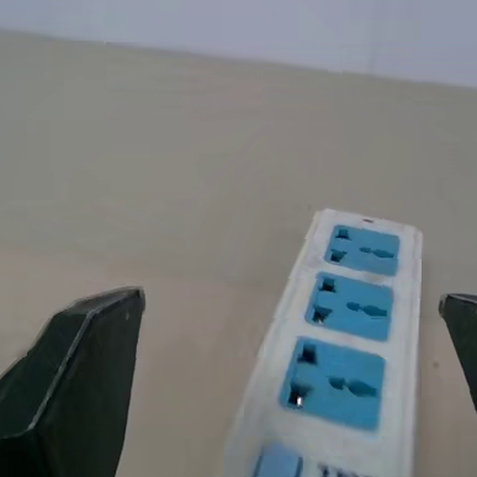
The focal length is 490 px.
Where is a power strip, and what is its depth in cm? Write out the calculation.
Location: (344, 370)
Edge pixels: (259, 353), (414, 409)
Span in the image = sqrt((414 - 259)^2 + (409 - 353)^2) = 165 px
True span ≈ 5.5 cm
Depth = focal length * true span / span in the image = 490 * 5.5 / 165 = 16.3 cm
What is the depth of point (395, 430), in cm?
15.2
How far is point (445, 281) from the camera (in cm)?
25.8
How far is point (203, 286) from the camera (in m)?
0.250
